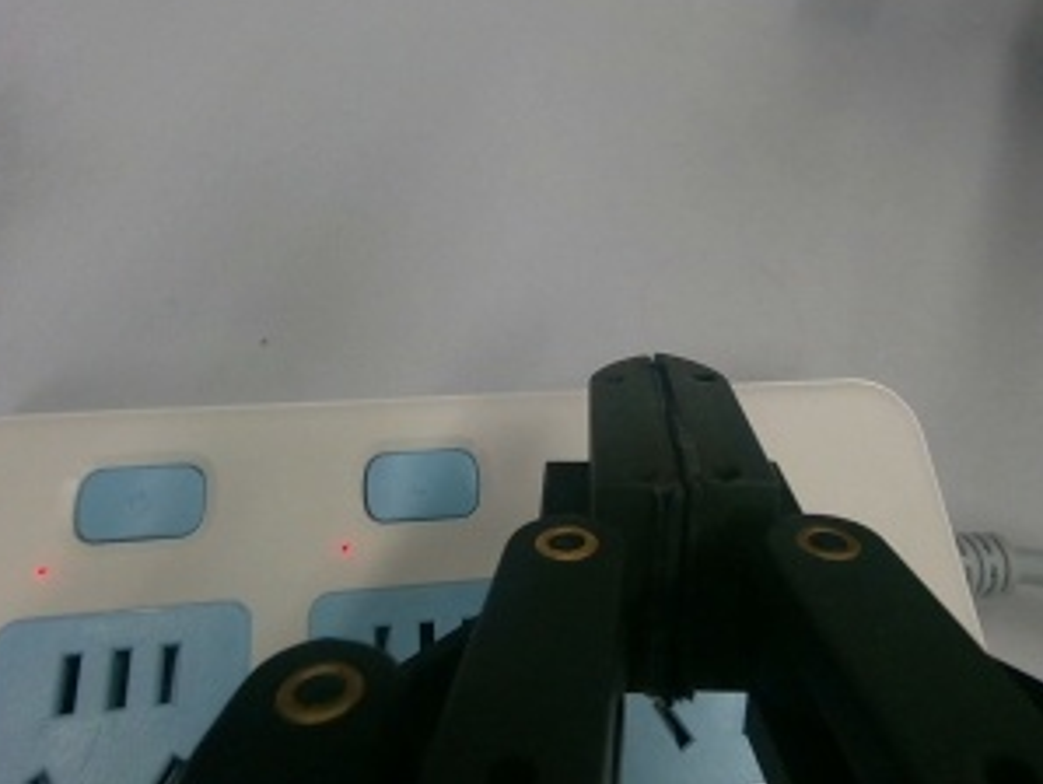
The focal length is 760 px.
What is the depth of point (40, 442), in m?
0.118
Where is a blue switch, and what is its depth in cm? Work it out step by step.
Pixel: (141, 502)
Edge pixels: (78, 504), (204, 504)
Apparent size = 204 - 78 = 126 px
Actual size ≈ 1.8 cm
Distance from the camera = focal length · actual size / apparent size = 760 · 1.8 / 126 = 10.9 cm
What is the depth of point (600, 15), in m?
0.213
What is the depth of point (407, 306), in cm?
16.8
